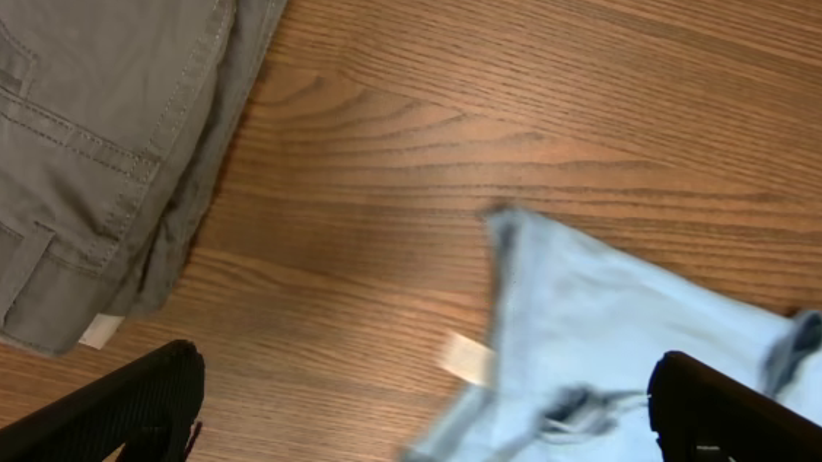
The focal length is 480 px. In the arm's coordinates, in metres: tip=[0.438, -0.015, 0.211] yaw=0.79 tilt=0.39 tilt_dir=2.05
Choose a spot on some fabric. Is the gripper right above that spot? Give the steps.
Fabric: pixel (118, 26)
Going straight down, the gripper lands at: (386, 224)
Error right in the picture ≈ -0.116 m
Error up in the picture ≈ 0.096 m
Picture right, in the arm's axes = (cos(yaw), sin(yaw)) = (cos(0.79), sin(0.79)) = (0.704, 0.710)
Picture up, in the arm's axes = (-sin(yaw), cos(yaw)) = (-0.710, 0.704)
Move = error right × picture right + error up × picture up = -0.116 × (0.704, 0.710) + 0.096 × (-0.710, 0.704) = (-0.150, -0.015) m
New position = tip + move = (0.438, -0.015) + (-0.150, -0.015) = (0.288, -0.030) m
Distance to move = √((-0.150)² + (-0.015)²) = 0.151 m
Lined up (within 0.02 m)? 0.151 ≥ 0.02, so no
